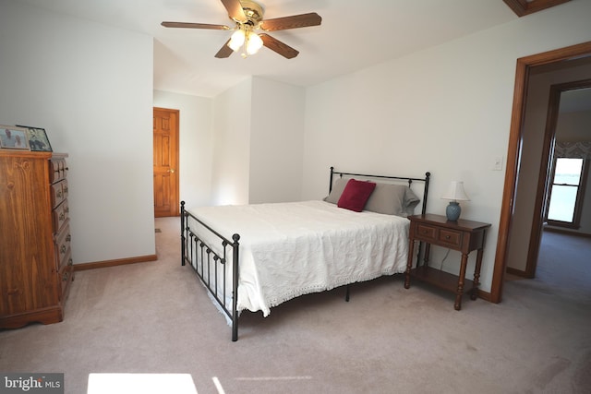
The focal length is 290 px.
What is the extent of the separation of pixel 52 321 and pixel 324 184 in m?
3.51

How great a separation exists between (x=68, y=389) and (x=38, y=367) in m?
0.32

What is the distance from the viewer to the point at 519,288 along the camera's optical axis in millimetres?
2988

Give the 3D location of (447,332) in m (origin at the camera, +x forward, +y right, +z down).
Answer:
(2.11, 1.12, 1.00)

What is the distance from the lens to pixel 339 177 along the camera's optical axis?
4.26 m

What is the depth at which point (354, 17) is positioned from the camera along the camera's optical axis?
2.50 m

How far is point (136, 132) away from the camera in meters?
3.12

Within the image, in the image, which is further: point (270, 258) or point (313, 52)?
point (313, 52)

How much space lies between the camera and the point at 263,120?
4.48 metres

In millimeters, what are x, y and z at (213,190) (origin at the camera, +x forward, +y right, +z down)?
(6113, -1747, -138)

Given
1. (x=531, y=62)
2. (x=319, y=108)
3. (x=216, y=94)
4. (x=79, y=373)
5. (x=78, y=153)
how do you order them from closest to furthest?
(x=79, y=373) → (x=531, y=62) → (x=78, y=153) → (x=319, y=108) → (x=216, y=94)

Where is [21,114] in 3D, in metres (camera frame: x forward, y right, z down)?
(2.60, -2.49, -0.75)

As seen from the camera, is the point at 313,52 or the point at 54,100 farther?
the point at 313,52

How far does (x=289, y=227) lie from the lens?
237 centimetres

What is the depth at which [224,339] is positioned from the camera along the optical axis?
6.35 feet

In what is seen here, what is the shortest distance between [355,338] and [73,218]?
2.92 m

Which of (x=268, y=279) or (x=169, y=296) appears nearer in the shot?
(x=268, y=279)

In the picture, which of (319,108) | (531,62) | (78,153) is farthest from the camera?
(319,108)

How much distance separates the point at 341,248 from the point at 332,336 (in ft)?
2.19

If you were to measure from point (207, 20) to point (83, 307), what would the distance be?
8.83ft

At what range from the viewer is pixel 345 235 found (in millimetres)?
2391

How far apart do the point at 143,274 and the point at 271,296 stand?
170 cm

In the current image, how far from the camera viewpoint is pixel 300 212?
3070 millimetres
